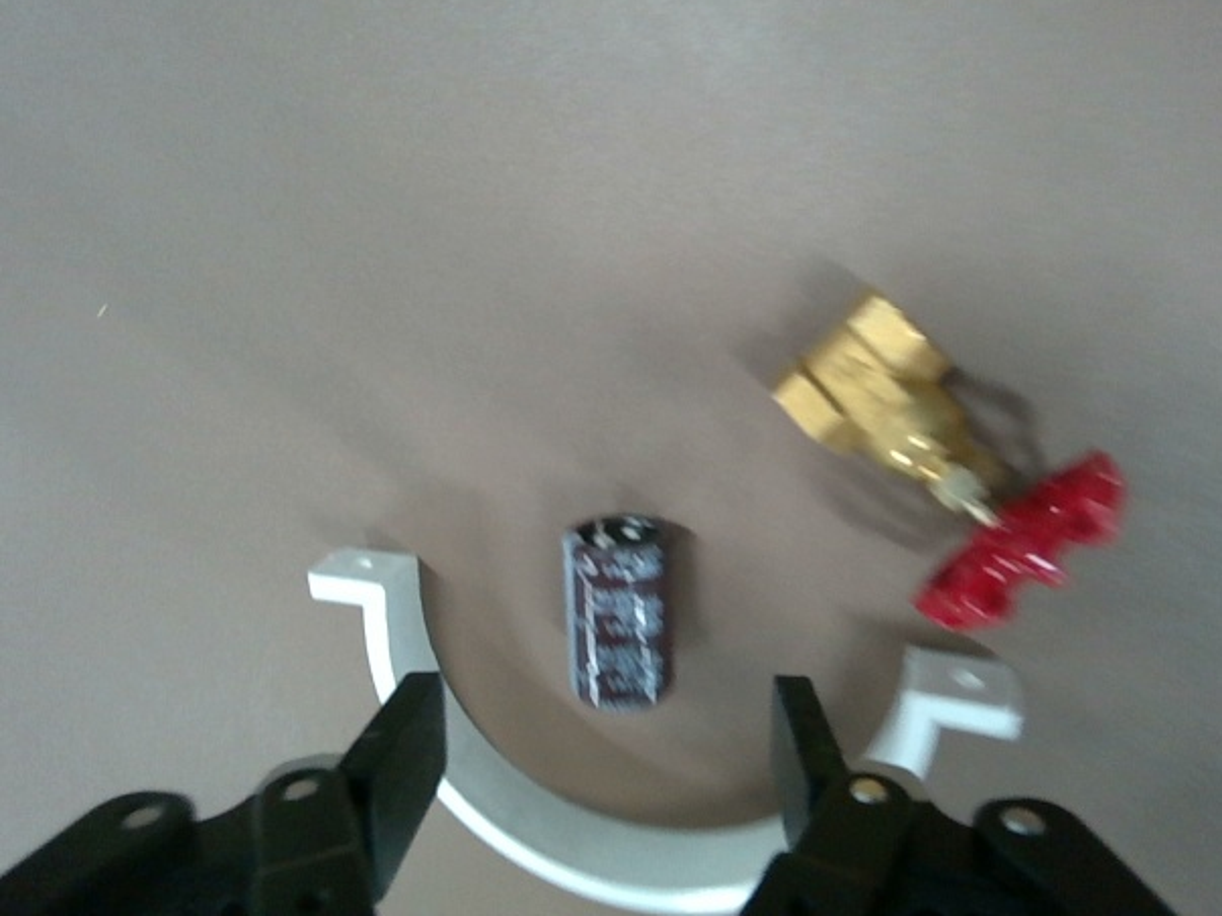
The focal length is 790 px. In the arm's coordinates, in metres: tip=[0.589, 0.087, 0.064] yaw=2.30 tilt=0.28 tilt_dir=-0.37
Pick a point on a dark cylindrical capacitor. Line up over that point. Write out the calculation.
Dark cylindrical capacitor: pixel (615, 556)
Going straight down, the gripper lands at: (659, 636)
Gap right in the image ~ -0.012 m
Gap up in the image ~ 0.023 m
Image right, in the arm's axes = (cos(yaw), sin(yaw)) = (cos(2.30), sin(2.30)) = (-0.666, 0.746)
Image up, in the arm's axes = (-sin(yaw), cos(yaw)) = (-0.746, -0.666)
Move = gap right * image right + gap up * image up = -0.012 * (-0.666, 0.746) + 0.023 * (-0.746, -0.666) = (-0.009, -0.024) m
Goal = tip + move = (0.589, 0.087) + (-0.009, -0.024) = (0.580, 0.063) m
Distance to move = sqrt((-0.009)**2 + (-0.024)**2) = 0.026 m
Lined up before moving (within 0.02 m)? 0.026 >= 0.02, so no
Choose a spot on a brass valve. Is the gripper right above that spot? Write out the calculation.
Brass valve: pixel (862, 394)
Going straight down, the gripper lands at: (659, 636)
Gap right in the image ~ 0.049 m
Gap up in the image ~ 0.066 m
Image right, in the arm's axes = (cos(yaw), sin(yaw)) = (cos(2.30), sin(2.30)) = (-0.666, 0.746)
Image up, in the arm's axes = (-sin(yaw), cos(yaw)) = (-0.746, -0.666)
Move = gap right * image right + gap up * image up = 0.049 * (-0.666, 0.746) + 0.066 * (-0.746, -0.666) = (-0.082, -0.007) m
Goal = tip + move = (0.589, 0.087) + (-0.082, -0.007) = (0.507, 0.080) m
Distance to move = sqrt((-0.082)**2 + (-0.007)**2) = 0.082 m
Lined up (within 0.02 m)? 0.082 >= 0.02, so no
